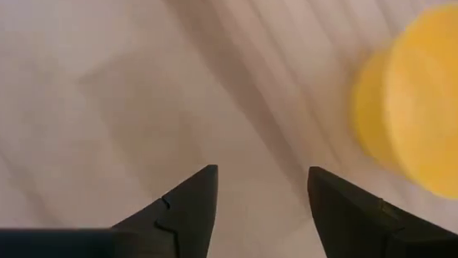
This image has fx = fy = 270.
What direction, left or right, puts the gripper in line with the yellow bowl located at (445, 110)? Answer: right
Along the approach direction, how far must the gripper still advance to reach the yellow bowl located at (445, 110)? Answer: 11.5 centimetres
